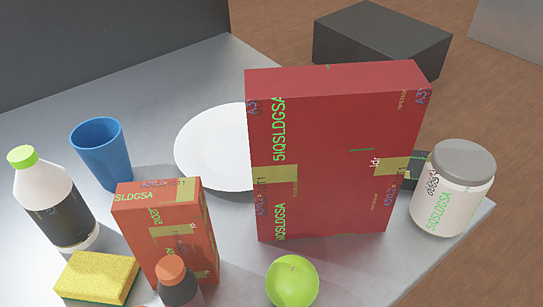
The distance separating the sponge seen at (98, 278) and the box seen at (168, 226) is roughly 16.4 cm.
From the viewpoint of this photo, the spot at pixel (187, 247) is 43.9 cm away.
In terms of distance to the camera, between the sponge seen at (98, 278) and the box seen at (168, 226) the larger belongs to the sponge.
